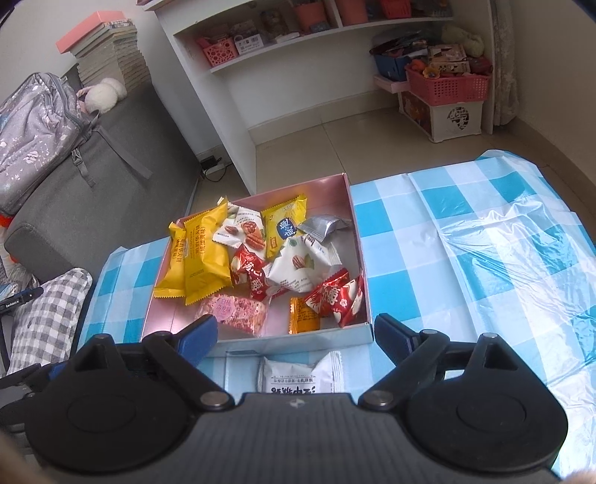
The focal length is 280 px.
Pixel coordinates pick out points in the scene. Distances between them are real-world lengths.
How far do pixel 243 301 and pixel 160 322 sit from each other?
12.4cm

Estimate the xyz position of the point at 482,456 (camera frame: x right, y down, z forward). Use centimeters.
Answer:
(3.5, 3.8, 3.2)

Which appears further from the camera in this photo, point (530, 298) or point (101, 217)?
point (101, 217)

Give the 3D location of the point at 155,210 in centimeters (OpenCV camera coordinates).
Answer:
(-43.3, -13.5, 77.4)

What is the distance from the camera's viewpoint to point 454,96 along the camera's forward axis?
28.58 inches

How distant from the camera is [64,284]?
1.282 ft

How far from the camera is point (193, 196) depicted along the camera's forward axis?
1043 millimetres

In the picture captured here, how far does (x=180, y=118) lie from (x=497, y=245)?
3.952 ft

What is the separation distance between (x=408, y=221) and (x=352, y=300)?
15.0cm

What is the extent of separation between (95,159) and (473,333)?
80.2 cm

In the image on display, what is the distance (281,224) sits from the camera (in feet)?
1.101

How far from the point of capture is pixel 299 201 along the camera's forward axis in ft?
1.163

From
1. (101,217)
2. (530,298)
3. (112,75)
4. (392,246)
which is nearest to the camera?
(530,298)

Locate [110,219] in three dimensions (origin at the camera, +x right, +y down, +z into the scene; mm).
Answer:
(-458, -86, 573)

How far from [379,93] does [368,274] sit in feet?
3.761

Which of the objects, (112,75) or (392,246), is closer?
(392,246)

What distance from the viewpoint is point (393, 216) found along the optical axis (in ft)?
1.068

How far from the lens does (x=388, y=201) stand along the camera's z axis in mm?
343

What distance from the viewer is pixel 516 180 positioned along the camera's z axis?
0.961ft

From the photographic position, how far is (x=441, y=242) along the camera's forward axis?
0.922 feet

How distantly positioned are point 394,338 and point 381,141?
104.3 centimetres

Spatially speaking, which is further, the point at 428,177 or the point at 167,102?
the point at 167,102

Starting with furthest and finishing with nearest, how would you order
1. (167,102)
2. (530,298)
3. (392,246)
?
(167,102), (392,246), (530,298)
